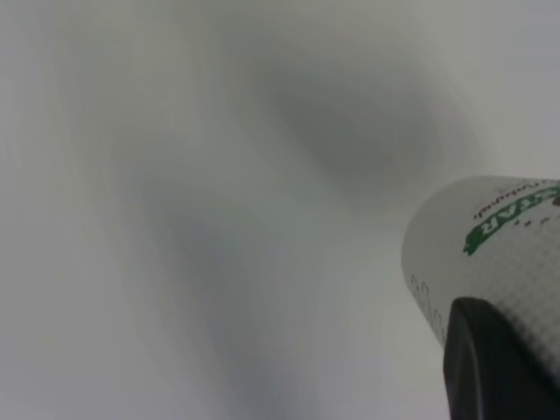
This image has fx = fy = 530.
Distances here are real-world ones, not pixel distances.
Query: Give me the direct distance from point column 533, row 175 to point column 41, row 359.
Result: 29.3 cm
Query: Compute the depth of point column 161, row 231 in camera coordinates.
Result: 29.8 cm
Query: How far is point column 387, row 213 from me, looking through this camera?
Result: 28.9 cm
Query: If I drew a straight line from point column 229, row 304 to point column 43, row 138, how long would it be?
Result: 13.6 cm
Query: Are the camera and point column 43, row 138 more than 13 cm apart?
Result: yes
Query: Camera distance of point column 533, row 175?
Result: 28.1 cm
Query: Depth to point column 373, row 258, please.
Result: 29.5 cm
